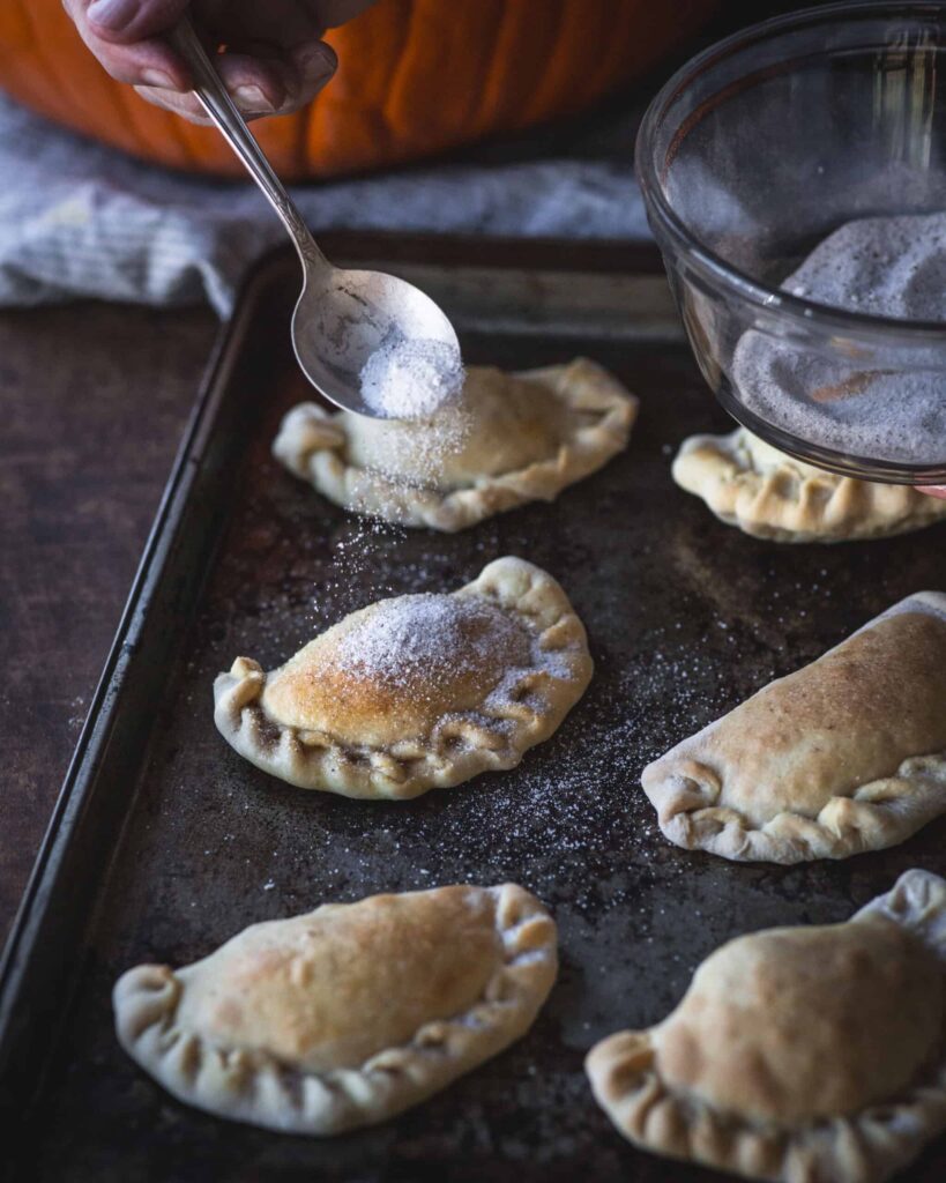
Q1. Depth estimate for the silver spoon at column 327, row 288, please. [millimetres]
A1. 575

